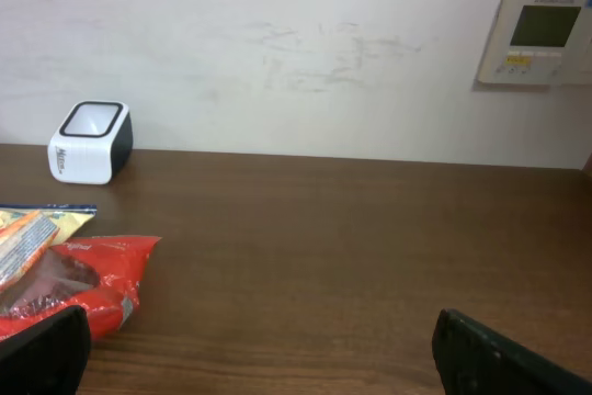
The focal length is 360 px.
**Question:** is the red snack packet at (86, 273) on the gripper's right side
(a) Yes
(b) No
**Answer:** (b) No

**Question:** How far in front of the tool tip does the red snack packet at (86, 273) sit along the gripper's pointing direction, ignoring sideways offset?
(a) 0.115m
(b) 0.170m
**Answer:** (b) 0.170m

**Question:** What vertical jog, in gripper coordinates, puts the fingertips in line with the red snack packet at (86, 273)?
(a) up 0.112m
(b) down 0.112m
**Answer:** (b) down 0.112m

